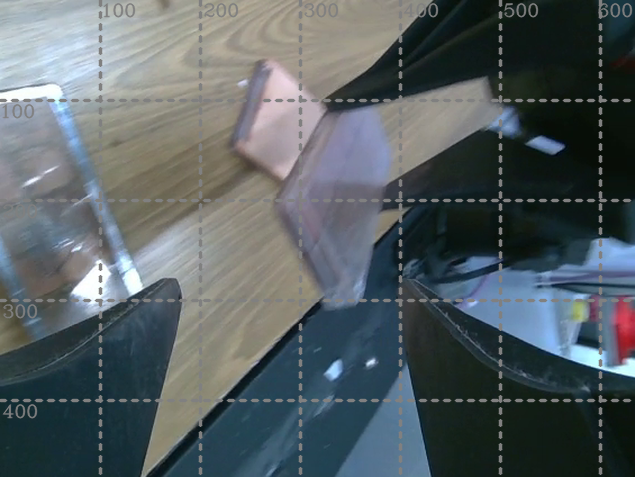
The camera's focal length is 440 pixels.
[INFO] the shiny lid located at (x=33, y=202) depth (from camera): 18.3 centimeters
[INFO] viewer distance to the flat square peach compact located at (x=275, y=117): 28.5 centimeters
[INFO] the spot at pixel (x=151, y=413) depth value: 12.3 centimeters
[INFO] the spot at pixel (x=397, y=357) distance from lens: 41.5 centimeters
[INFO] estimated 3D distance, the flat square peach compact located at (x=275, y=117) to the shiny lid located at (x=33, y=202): 15.2 centimeters
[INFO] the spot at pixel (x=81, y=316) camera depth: 19.8 centimeters
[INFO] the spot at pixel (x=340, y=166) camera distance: 18.7 centimeters
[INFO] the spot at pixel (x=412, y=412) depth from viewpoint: 44.0 centimeters
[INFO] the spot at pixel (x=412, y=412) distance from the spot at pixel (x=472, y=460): 38.1 centimeters
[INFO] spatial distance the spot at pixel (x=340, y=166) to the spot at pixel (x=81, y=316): 13.6 centimeters
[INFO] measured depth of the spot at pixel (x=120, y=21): 21.9 centimeters
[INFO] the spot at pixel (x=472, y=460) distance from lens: 8.6 centimeters
